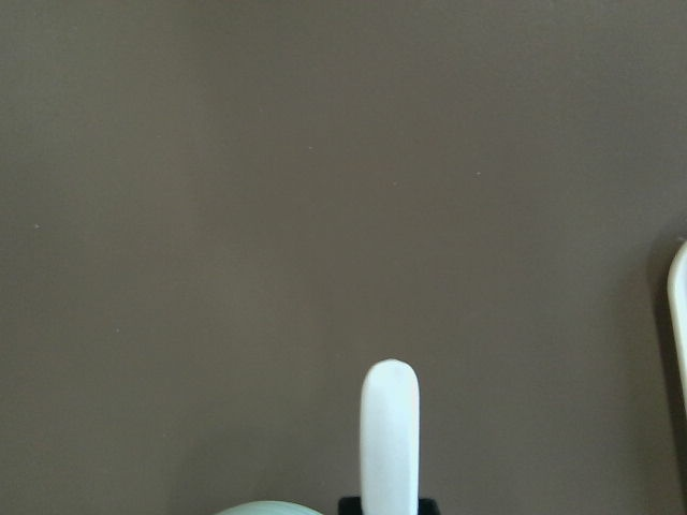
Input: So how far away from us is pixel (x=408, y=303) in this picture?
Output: Approximately 27.1 cm
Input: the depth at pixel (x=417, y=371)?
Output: Approximately 27.2 cm
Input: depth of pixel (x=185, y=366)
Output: Approximately 31.5 cm
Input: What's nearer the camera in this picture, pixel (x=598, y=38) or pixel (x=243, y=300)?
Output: Pixel (x=598, y=38)
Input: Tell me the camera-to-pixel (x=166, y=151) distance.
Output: Approximately 30.9 cm
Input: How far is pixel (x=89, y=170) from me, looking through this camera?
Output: Approximately 32.7 cm
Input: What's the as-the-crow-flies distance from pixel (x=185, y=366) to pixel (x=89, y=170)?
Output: Approximately 14.4 cm
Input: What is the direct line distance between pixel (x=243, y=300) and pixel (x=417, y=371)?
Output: Approximately 11.1 cm
